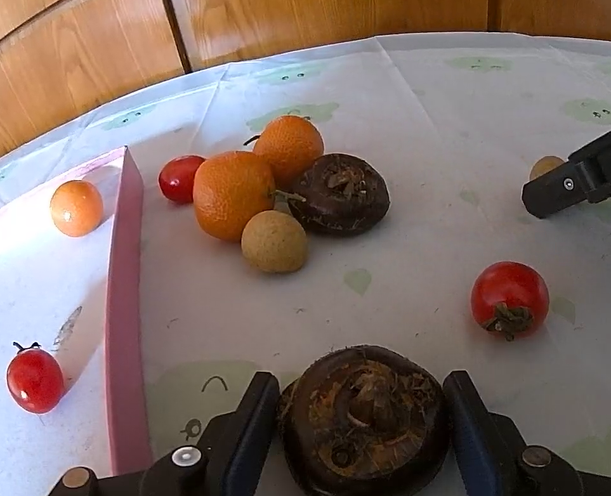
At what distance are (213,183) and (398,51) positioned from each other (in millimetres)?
282

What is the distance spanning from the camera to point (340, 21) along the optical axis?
405 mm

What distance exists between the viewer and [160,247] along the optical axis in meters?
0.193

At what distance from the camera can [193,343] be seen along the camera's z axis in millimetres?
146

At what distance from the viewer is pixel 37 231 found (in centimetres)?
22.9

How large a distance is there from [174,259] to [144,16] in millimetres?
372

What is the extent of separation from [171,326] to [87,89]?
44.3cm

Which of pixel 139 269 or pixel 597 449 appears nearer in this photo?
pixel 597 449

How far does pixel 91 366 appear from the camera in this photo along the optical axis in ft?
0.462

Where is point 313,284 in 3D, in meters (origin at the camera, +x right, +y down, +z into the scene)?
(0.003, 0.015, 0.157)

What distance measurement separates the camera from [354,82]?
11.99 inches

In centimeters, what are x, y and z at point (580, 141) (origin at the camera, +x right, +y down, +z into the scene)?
(17.8, -7.5, 20.4)

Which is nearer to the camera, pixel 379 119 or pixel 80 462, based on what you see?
pixel 80 462

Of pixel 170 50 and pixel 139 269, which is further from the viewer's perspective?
pixel 170 50

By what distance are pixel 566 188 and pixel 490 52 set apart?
279 mm

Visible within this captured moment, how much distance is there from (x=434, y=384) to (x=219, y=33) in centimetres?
45.2

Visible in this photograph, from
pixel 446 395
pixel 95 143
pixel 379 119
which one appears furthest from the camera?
pixel 95 143

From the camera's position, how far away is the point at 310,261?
0.167 meters

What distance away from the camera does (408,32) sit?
0.414 m

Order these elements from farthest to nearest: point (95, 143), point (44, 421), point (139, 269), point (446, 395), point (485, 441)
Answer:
point (95, 143) → point (139, 269) → point (44, 421) → point (446, 395) → point (485, 441)

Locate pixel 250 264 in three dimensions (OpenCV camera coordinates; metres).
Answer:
(-0.025, 0.007, 0.172)

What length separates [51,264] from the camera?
0.650 feet

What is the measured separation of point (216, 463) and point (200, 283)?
0.343 feet
